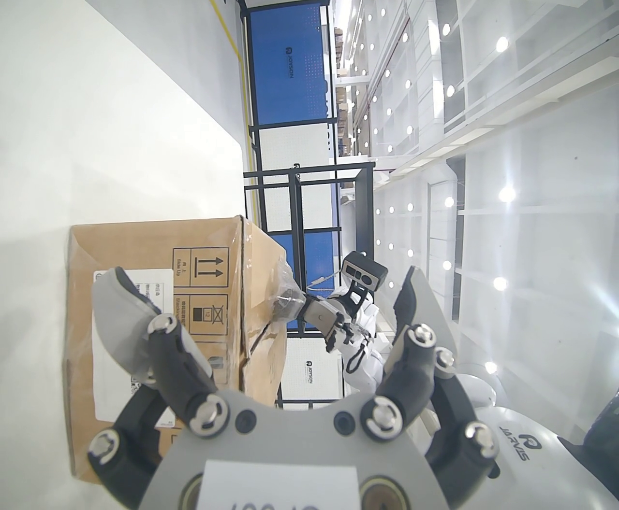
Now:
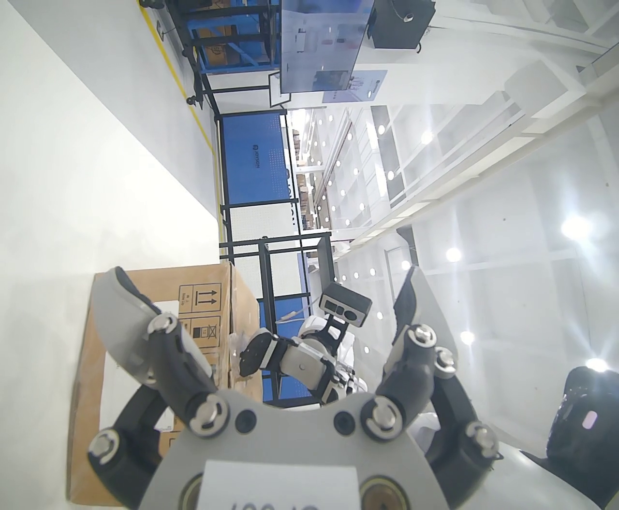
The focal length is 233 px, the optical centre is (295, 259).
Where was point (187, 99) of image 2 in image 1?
out of view
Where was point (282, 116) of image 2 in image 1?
[323, 8]
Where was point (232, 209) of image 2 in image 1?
[261, 131]
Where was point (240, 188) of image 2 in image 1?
[270, 104]
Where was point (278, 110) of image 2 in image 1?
[318, 1]
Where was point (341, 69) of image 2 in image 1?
out of view
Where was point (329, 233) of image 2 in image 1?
[371, 164]
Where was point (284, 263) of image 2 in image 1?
[316, 195]
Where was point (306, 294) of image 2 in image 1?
[337, 229]
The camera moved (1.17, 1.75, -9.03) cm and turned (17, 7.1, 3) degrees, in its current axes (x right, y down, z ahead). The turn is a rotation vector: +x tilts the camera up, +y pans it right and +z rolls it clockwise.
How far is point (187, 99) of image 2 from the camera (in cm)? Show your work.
Match in image 1: out of view, so can't triangulate
Depth by eye ≈ 234.4 cm
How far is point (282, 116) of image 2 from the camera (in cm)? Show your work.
Match in image 1: (323, 8)
Lens distortion: too large to triangulate
Depth by eye ≈ 350.6 cm
